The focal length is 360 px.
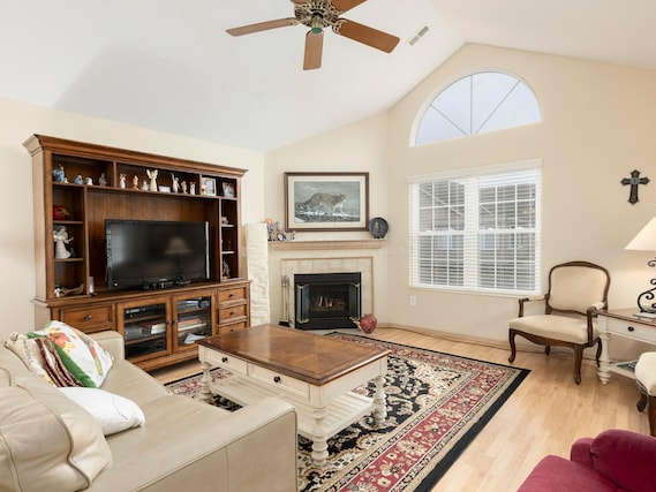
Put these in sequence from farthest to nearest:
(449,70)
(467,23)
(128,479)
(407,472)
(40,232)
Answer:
(449,70) > (467,23) > (40,232) > (407,472) > (128,479)

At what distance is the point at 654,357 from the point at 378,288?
312 centimetres

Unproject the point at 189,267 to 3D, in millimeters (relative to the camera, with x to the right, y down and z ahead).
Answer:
(-1447, 230, 3862)

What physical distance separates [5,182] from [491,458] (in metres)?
4.07

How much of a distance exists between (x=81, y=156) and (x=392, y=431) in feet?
10.6

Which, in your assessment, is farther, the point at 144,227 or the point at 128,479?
the point at 144,227

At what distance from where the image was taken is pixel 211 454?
109 cm

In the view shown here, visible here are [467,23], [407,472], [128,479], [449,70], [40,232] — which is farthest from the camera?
[449,70]

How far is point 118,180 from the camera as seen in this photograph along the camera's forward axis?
348 centimetres

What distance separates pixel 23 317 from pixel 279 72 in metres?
3.14

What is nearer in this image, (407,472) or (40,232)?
(407,472)

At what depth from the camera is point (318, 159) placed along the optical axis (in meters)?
5.09

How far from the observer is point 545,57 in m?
3.77

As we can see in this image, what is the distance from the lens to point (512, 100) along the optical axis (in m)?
4.07

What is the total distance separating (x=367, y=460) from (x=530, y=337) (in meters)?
2.16

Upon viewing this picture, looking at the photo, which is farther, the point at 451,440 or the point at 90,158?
the point at 90,158

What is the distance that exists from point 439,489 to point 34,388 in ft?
5.90

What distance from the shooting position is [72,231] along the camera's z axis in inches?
131

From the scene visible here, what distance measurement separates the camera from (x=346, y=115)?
4853 mm

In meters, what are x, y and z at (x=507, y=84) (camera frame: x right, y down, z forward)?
(2.08, -1.86, 4.11)

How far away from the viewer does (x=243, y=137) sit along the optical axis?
4.54 m

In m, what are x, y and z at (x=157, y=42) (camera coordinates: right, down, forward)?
(-1.31, -1.58, 2.85)

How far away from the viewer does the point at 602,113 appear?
11.3ft
